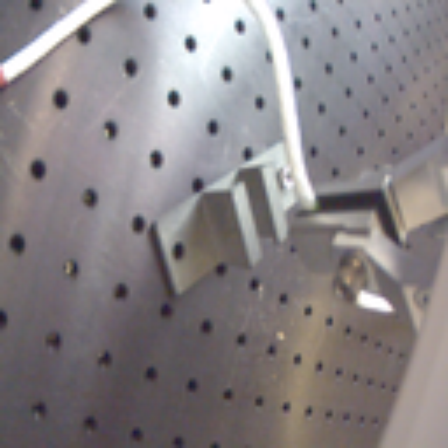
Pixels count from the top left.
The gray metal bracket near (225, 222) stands 3.0 centimetres high.
